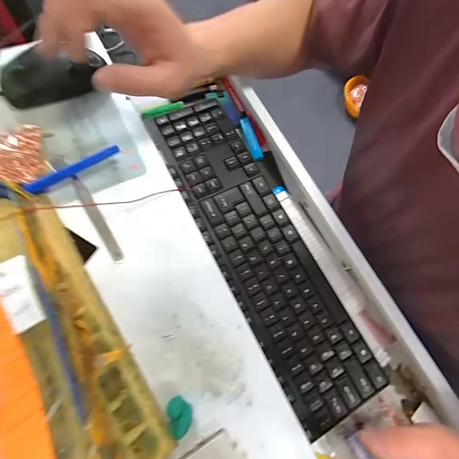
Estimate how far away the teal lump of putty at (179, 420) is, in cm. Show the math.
Opposite edges: (175, 396), (185, 435)
True span ≈ 3.2 cm
Span in the image = √((185 − 175)² + (435 − 396)²) = 40 px
Focal length ≈ 270 px
Depth = focal length × true span ÷ span in the image = 270 × 3.2 ÷ 40 = 21.6 cm
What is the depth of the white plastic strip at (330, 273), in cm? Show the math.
Opposite edges: (281, 186), (390, 361)
True span ≈ 27.1 cm
Span in the image = √((390 − 281)² + (361 − 186)²) = 206 px
Depth = focal length × true span ÷ span in the image = 270 × 27.1 ÷ 206 = 35.5 cm
